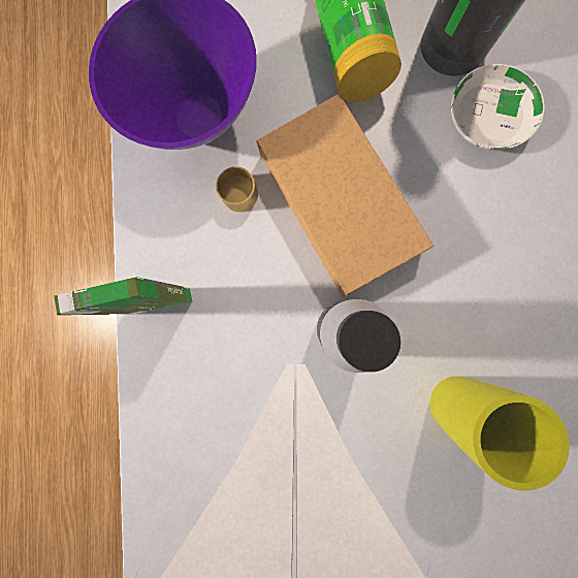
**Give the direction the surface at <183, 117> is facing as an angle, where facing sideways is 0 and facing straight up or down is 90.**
90°

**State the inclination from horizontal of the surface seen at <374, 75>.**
90°

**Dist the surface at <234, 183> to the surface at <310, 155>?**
7.1 cm

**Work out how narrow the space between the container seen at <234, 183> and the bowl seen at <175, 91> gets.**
2.3 cm

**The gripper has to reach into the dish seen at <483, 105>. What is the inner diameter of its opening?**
7.3 cm

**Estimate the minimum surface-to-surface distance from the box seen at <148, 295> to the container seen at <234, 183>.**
7.9 cm

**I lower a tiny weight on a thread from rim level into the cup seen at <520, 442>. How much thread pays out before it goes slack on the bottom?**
6.7 cm

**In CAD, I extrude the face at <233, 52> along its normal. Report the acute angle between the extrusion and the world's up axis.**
59°

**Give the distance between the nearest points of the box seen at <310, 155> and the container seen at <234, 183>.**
1.7 cm

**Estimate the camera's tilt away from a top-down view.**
5°

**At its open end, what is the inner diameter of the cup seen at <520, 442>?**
4.6 cm

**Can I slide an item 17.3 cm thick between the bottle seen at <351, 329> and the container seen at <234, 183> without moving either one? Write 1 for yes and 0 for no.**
0

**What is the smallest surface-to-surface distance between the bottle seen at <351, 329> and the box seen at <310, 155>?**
0.5 cm

